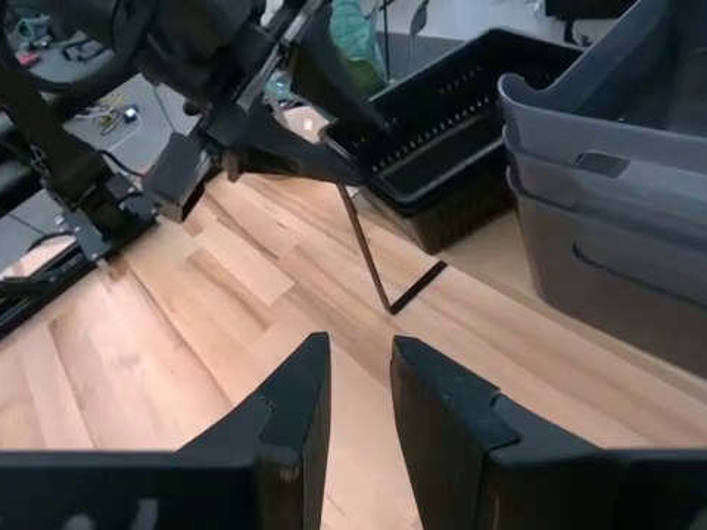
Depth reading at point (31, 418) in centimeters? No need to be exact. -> 54 centimeters
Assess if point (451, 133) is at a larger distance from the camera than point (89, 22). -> yes
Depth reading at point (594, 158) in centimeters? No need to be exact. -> 17 centimeters
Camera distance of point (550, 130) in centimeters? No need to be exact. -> 18 centimeters
